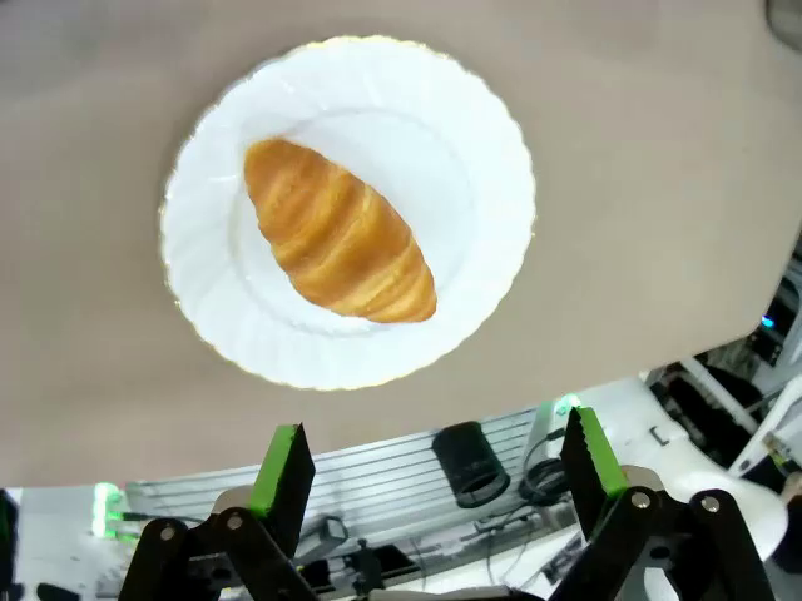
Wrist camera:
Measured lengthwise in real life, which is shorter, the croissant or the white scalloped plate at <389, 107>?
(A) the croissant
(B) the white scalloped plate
(A)
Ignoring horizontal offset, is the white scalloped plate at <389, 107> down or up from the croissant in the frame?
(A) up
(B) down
(A)
